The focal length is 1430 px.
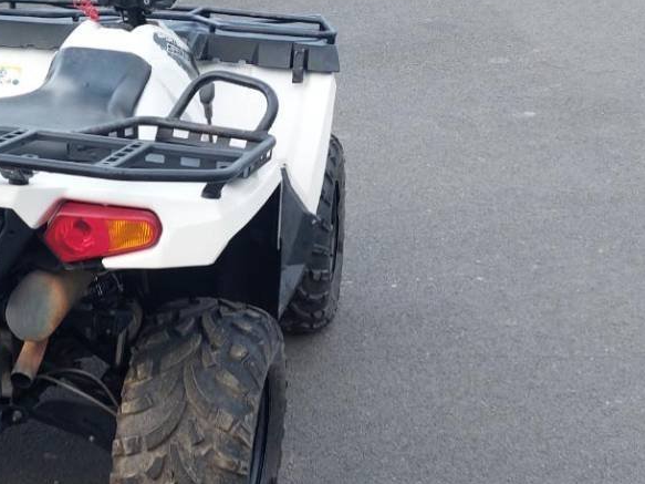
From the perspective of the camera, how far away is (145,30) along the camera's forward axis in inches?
164

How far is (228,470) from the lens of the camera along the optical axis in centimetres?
343

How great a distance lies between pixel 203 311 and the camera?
3.60 m

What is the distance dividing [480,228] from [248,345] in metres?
2.93

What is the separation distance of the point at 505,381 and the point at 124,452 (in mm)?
1879

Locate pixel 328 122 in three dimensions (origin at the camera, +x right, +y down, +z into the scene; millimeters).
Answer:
(15, -377, 4570)

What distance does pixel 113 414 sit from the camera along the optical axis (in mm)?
3765

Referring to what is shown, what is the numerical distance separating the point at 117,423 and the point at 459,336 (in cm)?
204

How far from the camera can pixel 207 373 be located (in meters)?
3.48

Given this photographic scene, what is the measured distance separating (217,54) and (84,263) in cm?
156

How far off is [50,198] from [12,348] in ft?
1.96

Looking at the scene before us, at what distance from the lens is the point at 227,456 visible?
3424 mm

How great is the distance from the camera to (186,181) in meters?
3.02

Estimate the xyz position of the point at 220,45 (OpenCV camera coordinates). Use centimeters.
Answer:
(-33, -64, 467)

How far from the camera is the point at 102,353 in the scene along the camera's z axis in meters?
3.85

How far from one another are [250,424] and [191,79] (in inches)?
50.7

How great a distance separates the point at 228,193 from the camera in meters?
3.28

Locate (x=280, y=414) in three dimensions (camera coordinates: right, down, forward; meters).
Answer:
(-0.12, 0.47, 3.96)
